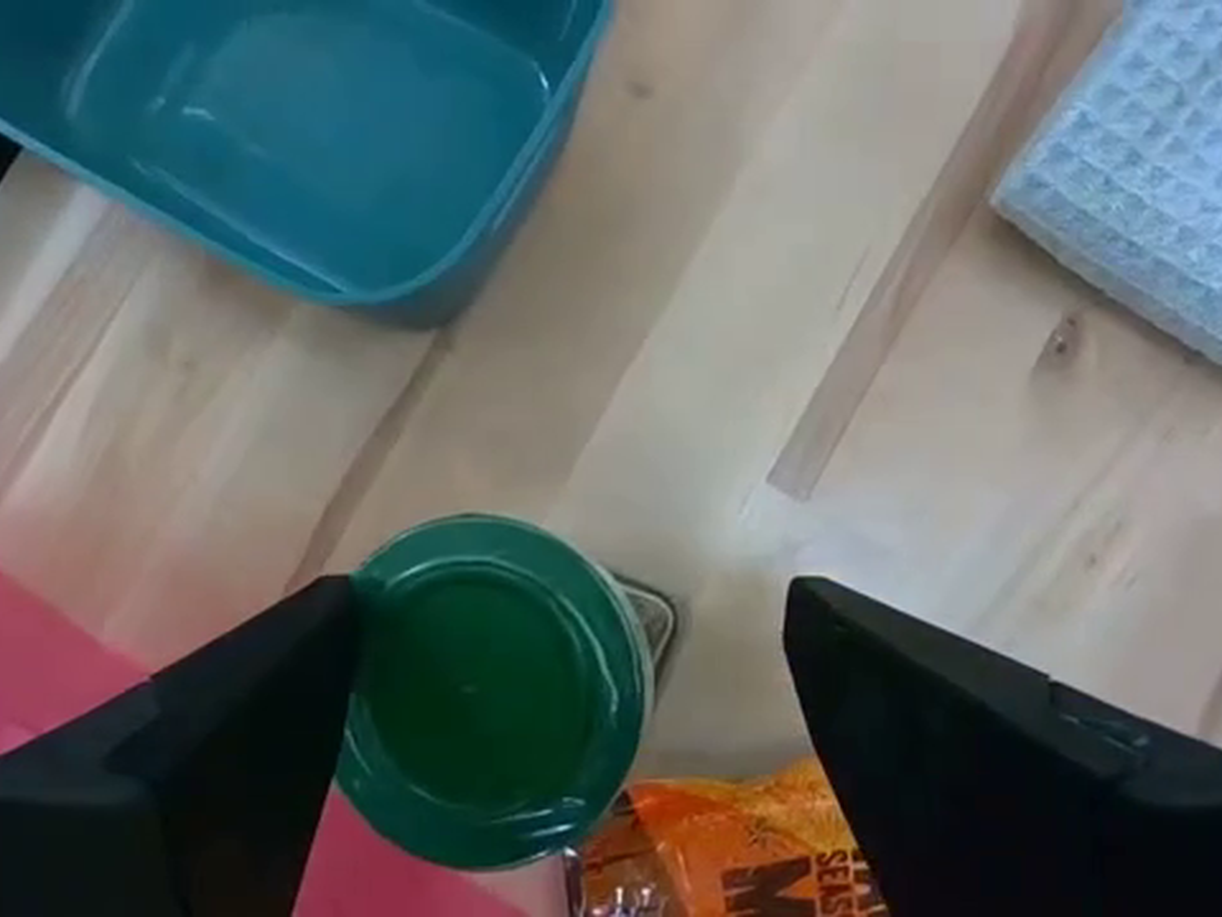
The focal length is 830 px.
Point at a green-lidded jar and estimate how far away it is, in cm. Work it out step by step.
Location: (487, 673)
Endpoints: (442, 863), (533, 526)
Size in the image = √((533 − 442)² + (863 − 526)²) = 349 px
Real size ≈ 4.4 cm
Depth = focal length × real size / size in the image = 830 × 4.4 / 349 = 10.5 cm
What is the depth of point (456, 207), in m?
0.221
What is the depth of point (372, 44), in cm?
22.7
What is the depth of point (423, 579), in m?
0.107
